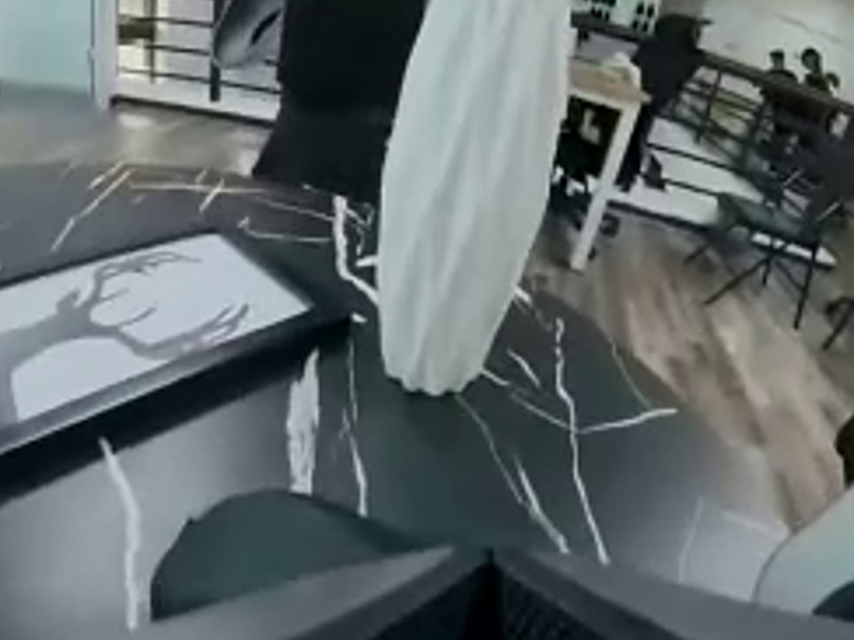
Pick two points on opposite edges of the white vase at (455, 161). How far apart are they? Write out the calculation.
Real span ≈ 6.6 cm
Edges: (388, 149), (546, 178)
Span in pixels = sqrt((546 - 388)^2 + (178 - 149)^2) = 161 px
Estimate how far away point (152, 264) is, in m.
0.303
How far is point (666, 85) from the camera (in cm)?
209.9
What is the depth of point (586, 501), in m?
0.231
